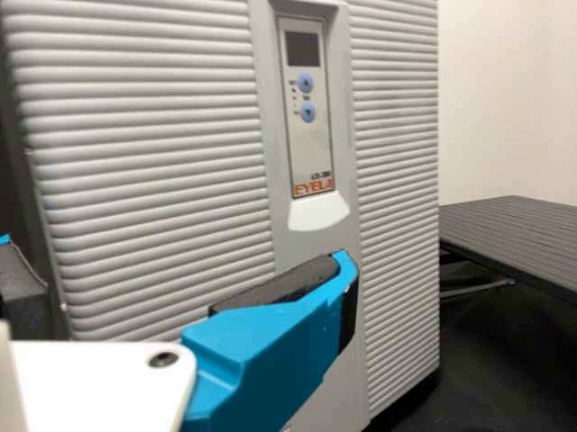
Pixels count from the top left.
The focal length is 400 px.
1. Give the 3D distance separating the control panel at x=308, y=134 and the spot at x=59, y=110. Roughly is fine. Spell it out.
One hundred forty-two millimetres.
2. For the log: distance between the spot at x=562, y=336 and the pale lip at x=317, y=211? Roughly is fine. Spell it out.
Three hundred fifty-three millimetres.
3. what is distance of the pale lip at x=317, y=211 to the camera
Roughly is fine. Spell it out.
Two hundred seventy-five millimetres.
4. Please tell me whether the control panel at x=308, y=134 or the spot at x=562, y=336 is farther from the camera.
The spot at x=562, y=336.
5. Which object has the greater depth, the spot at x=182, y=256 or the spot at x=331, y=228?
The spot at x=331, y=228.
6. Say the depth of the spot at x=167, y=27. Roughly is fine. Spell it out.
Two hundred six millimetres.
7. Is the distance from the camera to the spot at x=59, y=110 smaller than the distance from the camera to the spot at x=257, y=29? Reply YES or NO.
YES.
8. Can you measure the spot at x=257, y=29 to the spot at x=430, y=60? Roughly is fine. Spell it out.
One hundred fifty-nine millimetres.
